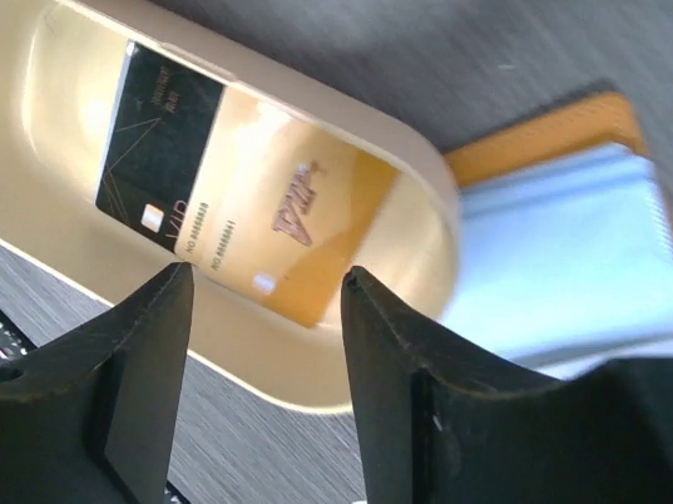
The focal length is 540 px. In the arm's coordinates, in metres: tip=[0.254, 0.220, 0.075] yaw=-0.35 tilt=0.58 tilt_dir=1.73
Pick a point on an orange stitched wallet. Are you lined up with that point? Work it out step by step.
Orange stitched wallet: at (592, 122)
Spot straight below the gripper: (310, 207)
Error right in the picture ≈ 0.086 m
Error up in the picture ≈ 0.037 m
Picture right, in the arm's axes = (cos(yaw), sin(yaw)) = (cos(-0.35), sin(-0.35)) = (0.939, -0.343)
Picture up, in the arm's axes = (-sin(yaw), cos(yaw)) = (0.343, 0.939)
Move = error right * picture right + error up * picture up = 0.086 * (0.939, -0.343) + 0.037 * (0.343, 0.939) = (0.093, 0.005) m
New position = tip + move = (0.254, 0.220) + (0.093, 0.005) = (0.347, 0.225) m
Length of the move = sqrt(0.093^2 + 0.005^2) = 0.093 m
Lined up (within 0.02 m)? 0.093 >= 0.02, so no
